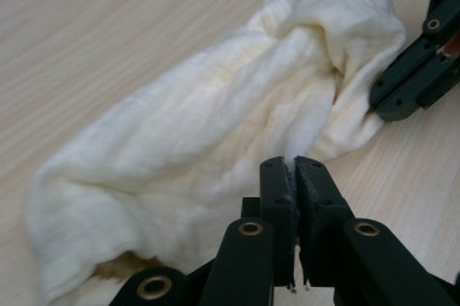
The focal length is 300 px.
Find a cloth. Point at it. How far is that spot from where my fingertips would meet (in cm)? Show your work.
Where the fingertips would meet: pixel (289, 183), depth ≈ 11.4 cm
Cloth: pixel (200, 136), depth ≈ 12.6 cm
Ahead = object depth − fingertip depth = 12.6 − 11.4 = 1.2 cm
Right of the fingertips ≈ -3.7 cm
Down from the fingertips ≈ -1.9 cm
Straight-line distance = √(ahead² + right² + down²) = √(1.2² + (-3.7)² + (-1.9)²) = 4.3 cm
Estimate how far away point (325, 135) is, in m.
0.144
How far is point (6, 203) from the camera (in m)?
0.133
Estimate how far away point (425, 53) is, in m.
0.143
